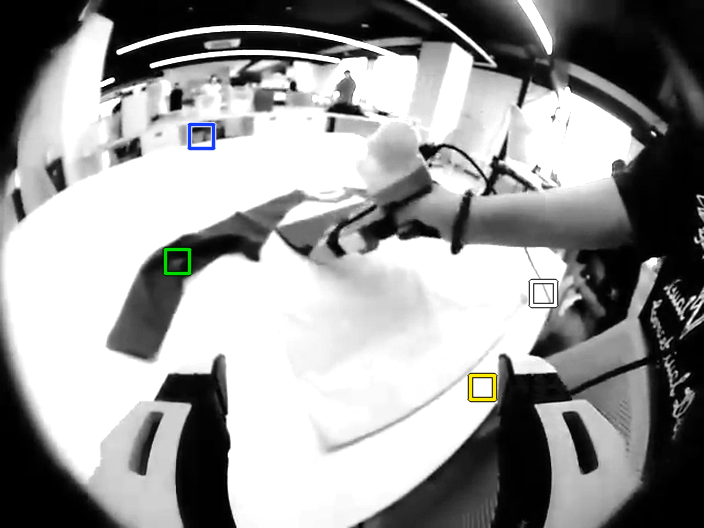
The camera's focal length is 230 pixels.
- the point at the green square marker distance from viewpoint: 25.0 centimeters.
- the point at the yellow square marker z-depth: 20.5 centimeters.
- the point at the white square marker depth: 36.5 centimeters.
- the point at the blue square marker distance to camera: 324.7 centimeters.
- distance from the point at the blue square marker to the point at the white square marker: 506.6 centimeters.
